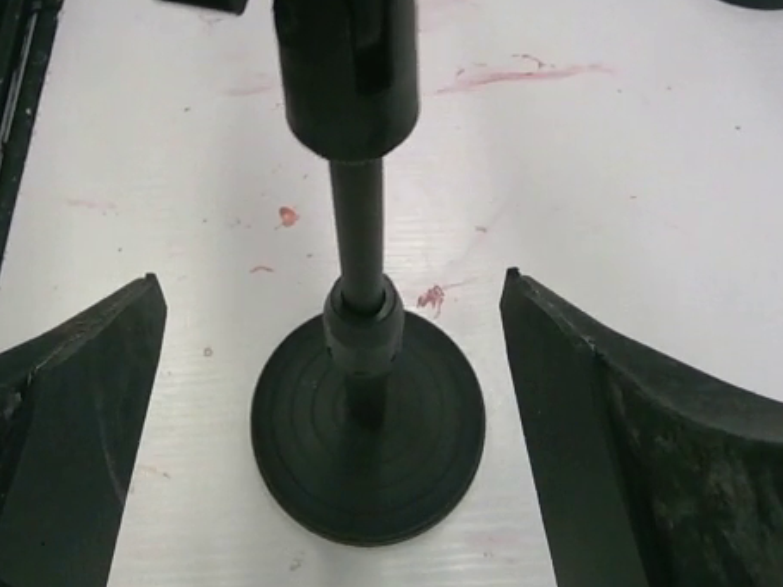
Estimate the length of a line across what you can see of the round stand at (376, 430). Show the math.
True size ~ 10.7 cm
Opposite edges: (252, 435), (484, 426)
Size in the image = sqrt((484 - 252)**2 + (435 - 426)**2) = 232 px
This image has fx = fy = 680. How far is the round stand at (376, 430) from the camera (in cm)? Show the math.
Depth = focal length * true size / size in the image = 680 * 10.7 / 232 = 31.4 cm
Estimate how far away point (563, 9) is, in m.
0.454
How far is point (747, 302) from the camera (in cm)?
34.7
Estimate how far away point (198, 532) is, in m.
0.298
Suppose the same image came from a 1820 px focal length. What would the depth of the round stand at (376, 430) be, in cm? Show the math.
Depth = focal length * true size / size in the image = 1820 * 10.7 / 232 = 83.9 cm
